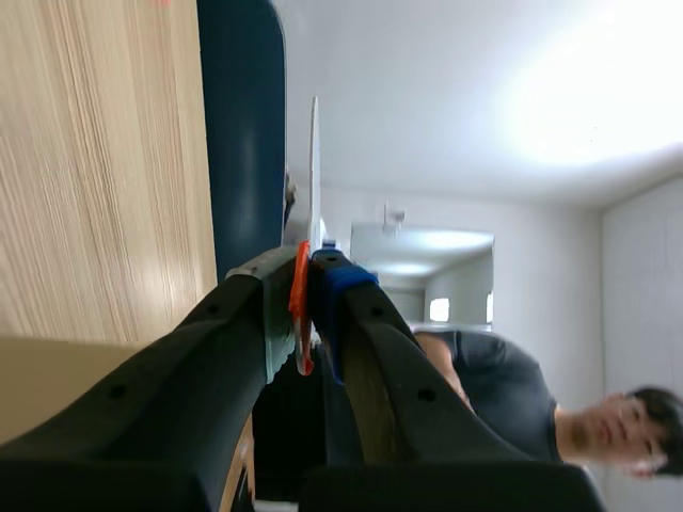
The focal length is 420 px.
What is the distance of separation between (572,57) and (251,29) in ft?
4.264

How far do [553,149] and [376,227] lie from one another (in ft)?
3.844

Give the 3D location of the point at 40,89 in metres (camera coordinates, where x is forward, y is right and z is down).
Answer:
(0.224, -0.167, -0.090)

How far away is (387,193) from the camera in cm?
283.3

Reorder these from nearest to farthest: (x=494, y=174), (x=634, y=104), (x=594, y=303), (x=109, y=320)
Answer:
(x=109, y=320)
(x=634, y=104)
(x=494, y=174)
(x=594, y=303)

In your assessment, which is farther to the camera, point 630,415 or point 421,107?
point 421,107

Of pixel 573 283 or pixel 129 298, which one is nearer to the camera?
pixel 129 298

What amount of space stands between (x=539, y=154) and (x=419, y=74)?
35.83 inches

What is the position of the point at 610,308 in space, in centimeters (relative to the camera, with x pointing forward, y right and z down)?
(260.4, 165.7, 34.8)

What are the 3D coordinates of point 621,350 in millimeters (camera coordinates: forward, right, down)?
(2474, 1641, 581)

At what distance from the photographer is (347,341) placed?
96 millimetres

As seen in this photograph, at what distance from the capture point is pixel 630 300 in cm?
243.5

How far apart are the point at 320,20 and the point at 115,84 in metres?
1.193

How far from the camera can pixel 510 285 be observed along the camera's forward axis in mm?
2726

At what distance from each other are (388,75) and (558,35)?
57.7 cm

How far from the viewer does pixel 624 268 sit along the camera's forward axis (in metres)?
2.502

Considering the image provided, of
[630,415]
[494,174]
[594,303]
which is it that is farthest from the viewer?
[594,303]

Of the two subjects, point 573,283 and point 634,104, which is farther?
point 573,283

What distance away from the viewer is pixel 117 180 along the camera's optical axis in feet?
1.006

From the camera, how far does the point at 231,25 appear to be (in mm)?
471

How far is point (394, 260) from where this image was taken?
3070 mm

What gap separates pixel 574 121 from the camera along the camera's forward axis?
1.767 m

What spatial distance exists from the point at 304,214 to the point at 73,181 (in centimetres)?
253.1
